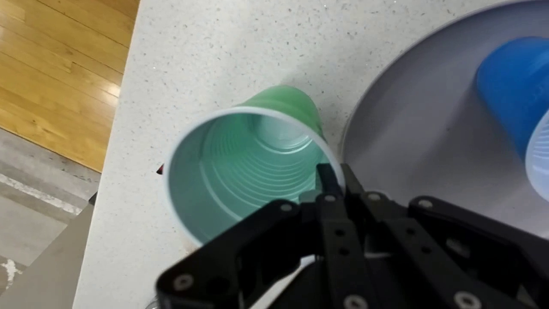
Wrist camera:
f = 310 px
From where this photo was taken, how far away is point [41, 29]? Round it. 122 cm.
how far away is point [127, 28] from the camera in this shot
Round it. 117 cm.
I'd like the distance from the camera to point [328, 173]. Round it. 15 cm.
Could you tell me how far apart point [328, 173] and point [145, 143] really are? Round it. 26 cm.
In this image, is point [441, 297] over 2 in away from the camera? Yep.
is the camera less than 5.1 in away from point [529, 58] Nope.
